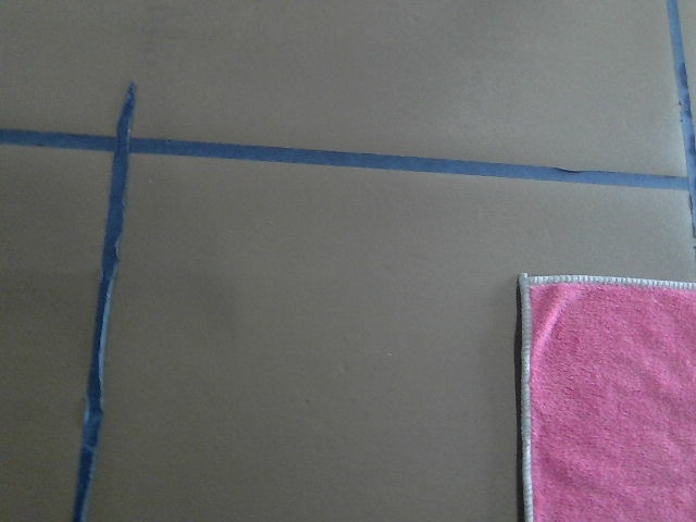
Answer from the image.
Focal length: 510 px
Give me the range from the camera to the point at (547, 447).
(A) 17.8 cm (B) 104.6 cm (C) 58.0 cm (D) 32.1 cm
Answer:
(D)
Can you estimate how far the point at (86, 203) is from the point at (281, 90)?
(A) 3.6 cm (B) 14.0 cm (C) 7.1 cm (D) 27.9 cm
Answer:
(B)
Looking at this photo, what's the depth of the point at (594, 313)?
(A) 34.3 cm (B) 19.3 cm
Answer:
(A)
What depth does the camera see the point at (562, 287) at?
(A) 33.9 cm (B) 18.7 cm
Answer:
(A)
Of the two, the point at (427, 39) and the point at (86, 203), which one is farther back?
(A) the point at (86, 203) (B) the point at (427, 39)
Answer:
(B)
